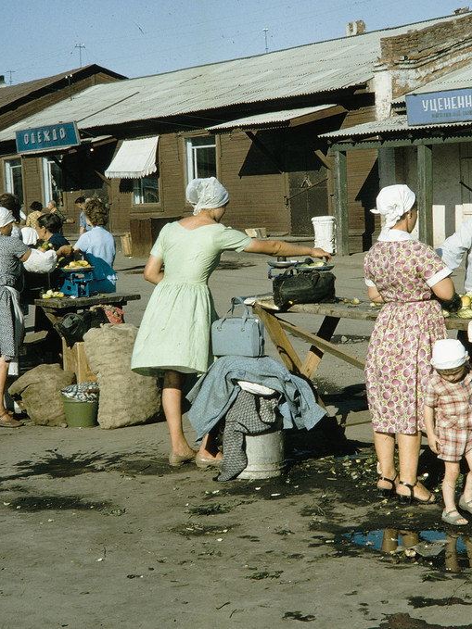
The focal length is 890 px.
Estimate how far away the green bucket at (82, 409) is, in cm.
753.5
